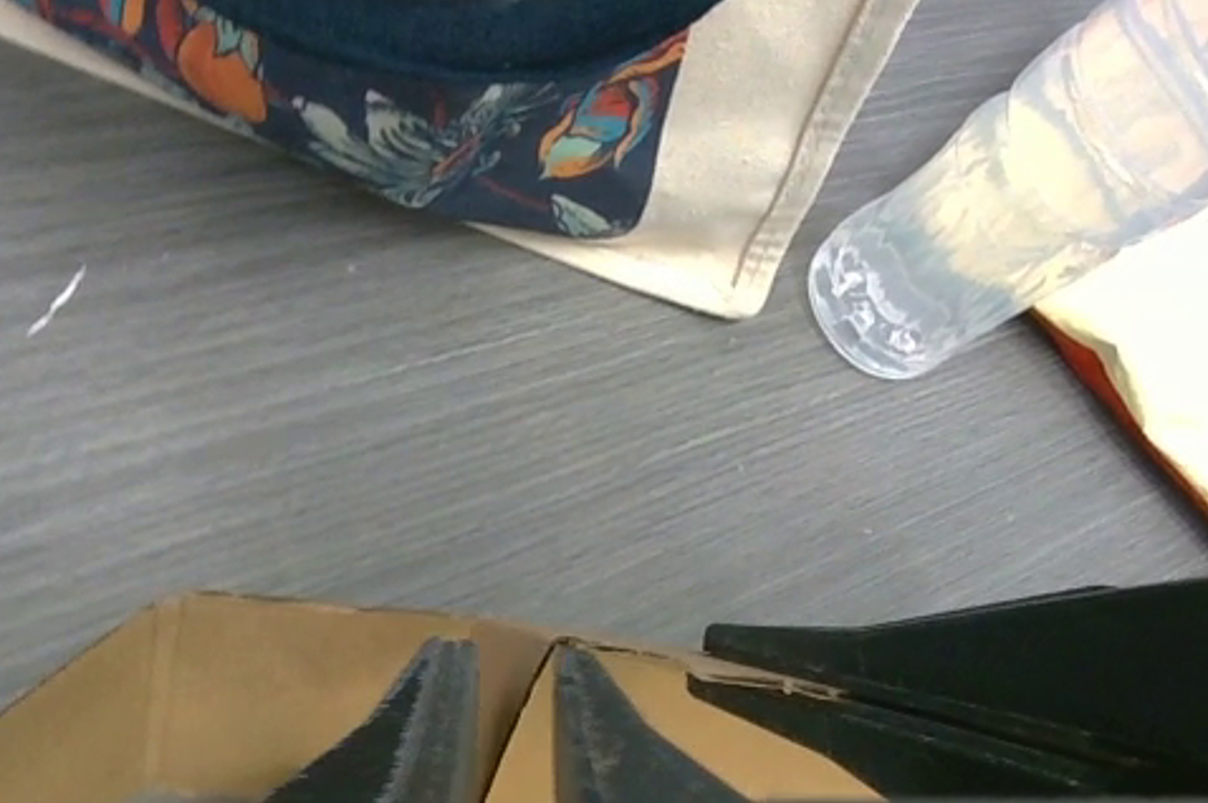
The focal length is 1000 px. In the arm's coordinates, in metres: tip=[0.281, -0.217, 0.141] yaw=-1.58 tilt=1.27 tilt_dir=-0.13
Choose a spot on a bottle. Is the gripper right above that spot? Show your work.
Bottle: at (1196, 79)
Spot straight below the gripper: (348, 783)
Gap right in the picture ≈ 0.173 m
Gap up in the picture ≈ 0.160 m
Picture right, in the arm's axes = (cos(yaw), sin(yaw)) = (cos(-1.58), sin(-1.58)) = (-0.009, -1.000)
Picture up, in the arm's axes = (-sin(yaw), cos(yaw)) = (1.000, -0.009)
Move = gap right · picture right + gap up · picture up = 0.173 · (-0.009, -1.000) + 0.160 · (1.000, -0.009) = (0.158, -0.174) m
Goal = tip + move = (0.281, -0.217) + (0.158, -0.174) = (0.439, -0.391) m
Distance to move = √(0.158² + (-0.174)²) = 0.235 m
Lined up (within 0.02 m)? 0.235 ≥ 0.02, so no
